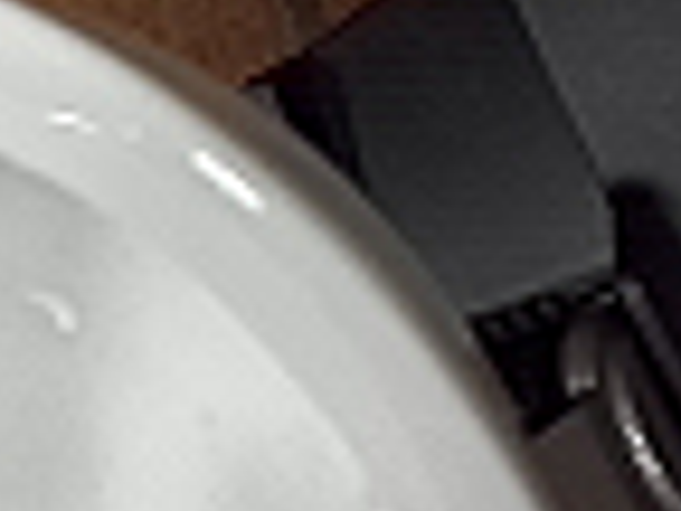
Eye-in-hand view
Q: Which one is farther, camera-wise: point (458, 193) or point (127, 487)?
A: point (458, 193)
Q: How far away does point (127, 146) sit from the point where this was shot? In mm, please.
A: 100
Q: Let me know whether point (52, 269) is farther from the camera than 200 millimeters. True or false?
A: False
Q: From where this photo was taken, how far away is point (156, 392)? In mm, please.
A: 165
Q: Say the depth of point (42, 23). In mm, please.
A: 101
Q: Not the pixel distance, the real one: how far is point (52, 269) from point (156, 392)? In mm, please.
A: 31
